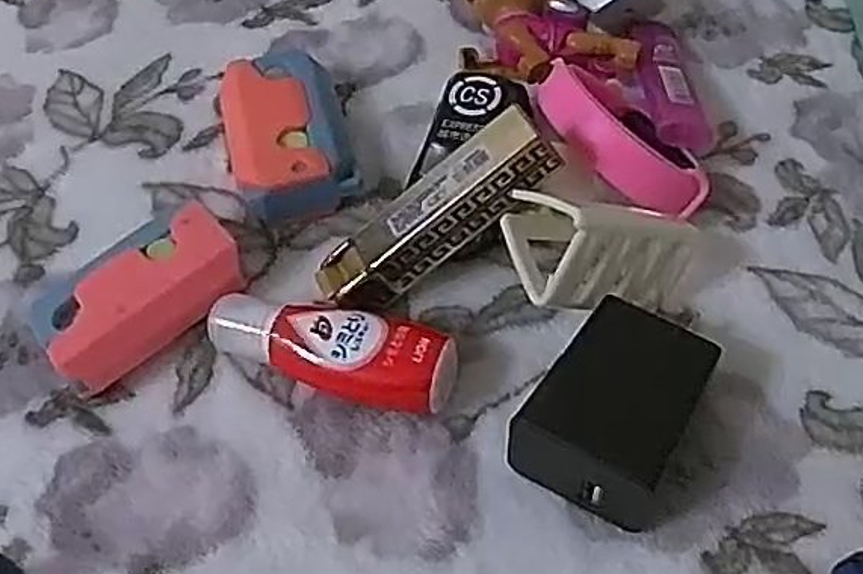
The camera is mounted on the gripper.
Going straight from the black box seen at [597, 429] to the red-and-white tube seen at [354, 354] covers 7.4 centimetres.
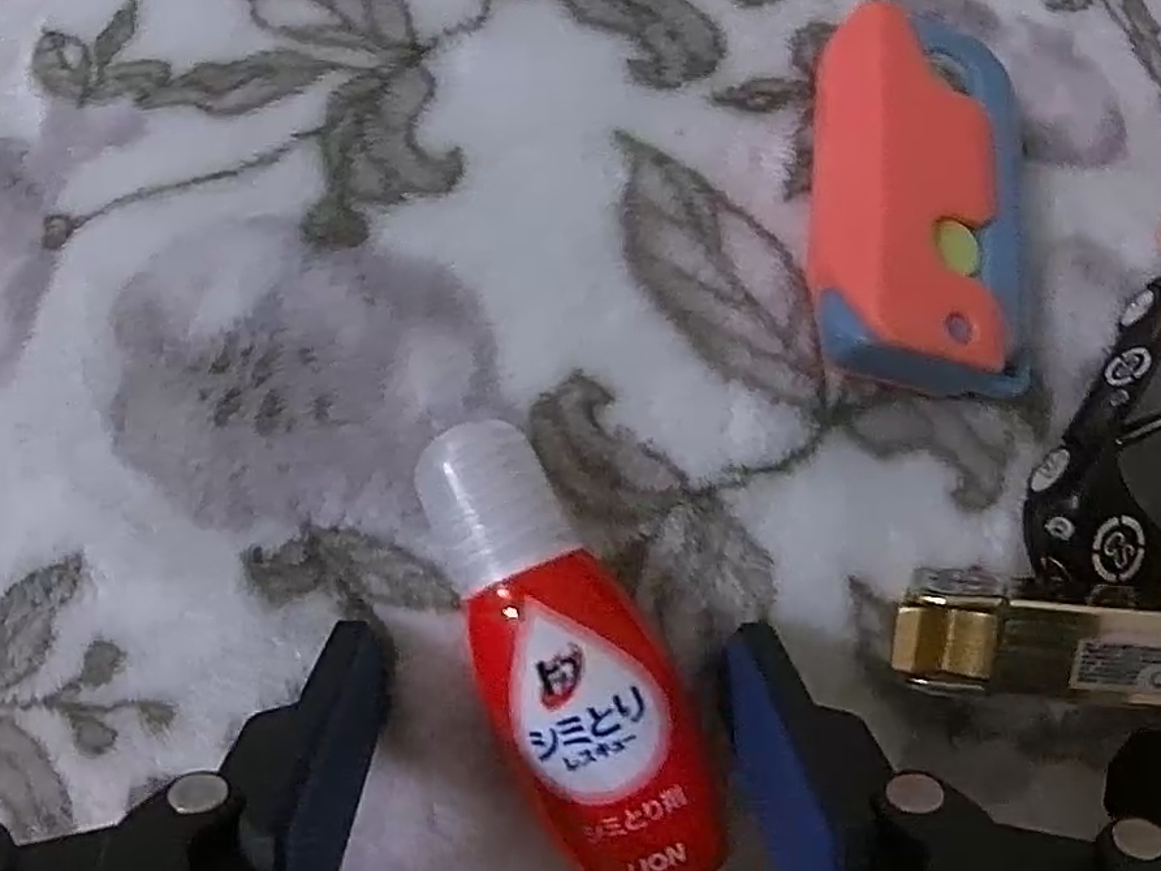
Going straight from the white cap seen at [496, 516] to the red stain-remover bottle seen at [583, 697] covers 2.9 centimetres.
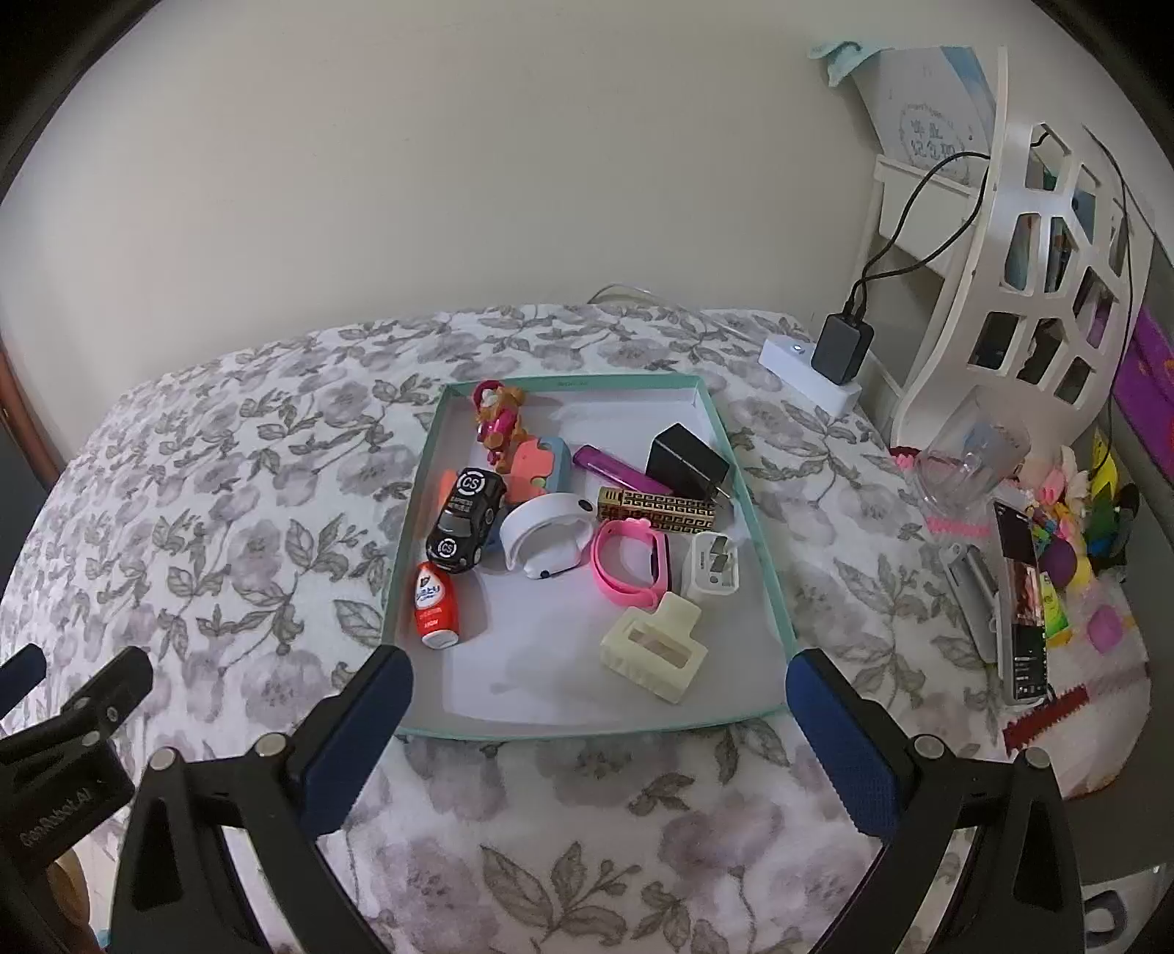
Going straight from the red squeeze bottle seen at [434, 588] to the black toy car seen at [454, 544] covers 3.0 centimetres.
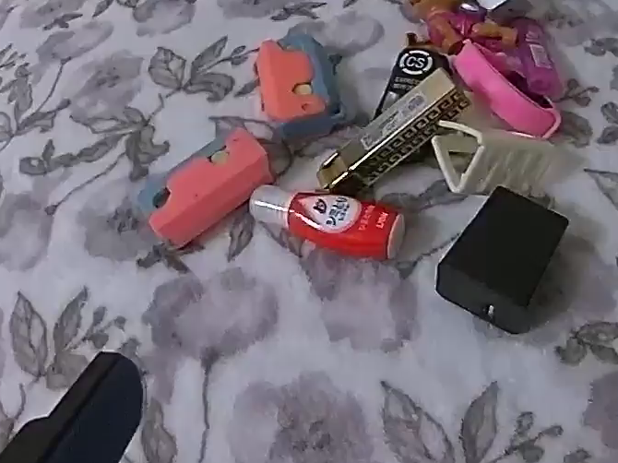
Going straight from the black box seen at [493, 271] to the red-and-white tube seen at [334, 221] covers 7.7 centimetres.
